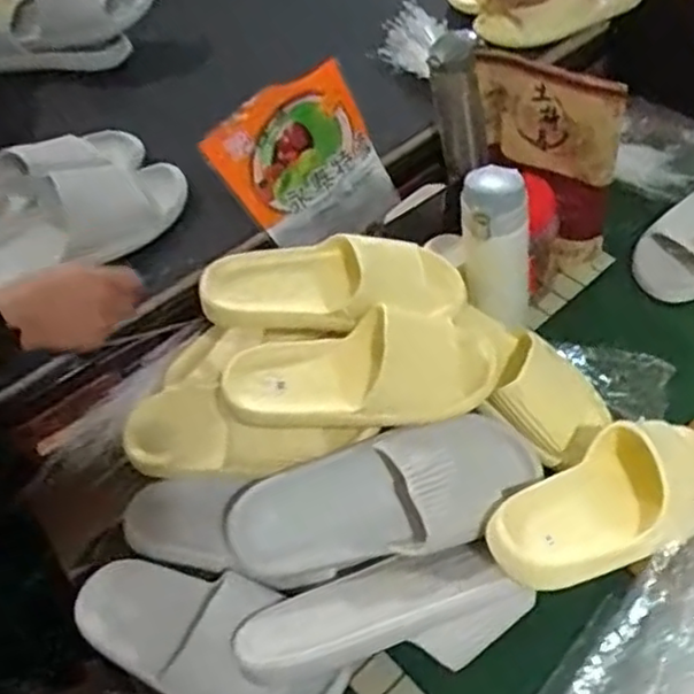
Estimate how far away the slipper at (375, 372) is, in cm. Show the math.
Edge pixels: (221, 374), (499, 374)
Actual size across the line of sight: about 25.6 cm
Apparent size = 499 - 221 = 278 px
Focal length: about 780 px
Distance = focal length * actual size / apparent size = 780 * 25.6 / 278 = 71.8 cm
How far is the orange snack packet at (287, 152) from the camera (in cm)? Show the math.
Edge pixels: (265, 87), (334, 234)
Actual size across the line of sight: about 18.6 cm
Apparent size = sqrt((334 - 265)^2 + (234 - 87)^2) = 162 px
Distance = focal length * actual size / apparent size = 780 * 18.6 / 162 = 89.6 cm
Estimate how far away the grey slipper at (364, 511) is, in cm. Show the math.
Edge pixels: (227, 541), (540, 460)
Actual size across the line of sight: about 28.4 cm
Apparent size = sqrt((540 - 227)^2 + (541 - 460)^2) = 323 px
Distance = focal length * actual size / apparent size = 780 * 28.4 / 323 = 68.6 cm
